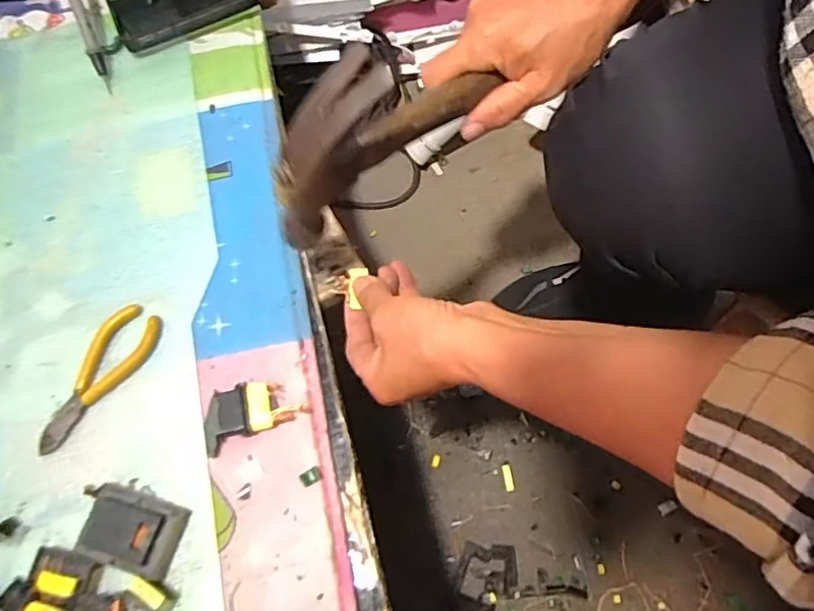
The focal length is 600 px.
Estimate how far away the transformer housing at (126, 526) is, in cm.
35.4
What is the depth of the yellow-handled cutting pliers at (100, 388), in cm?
39.7
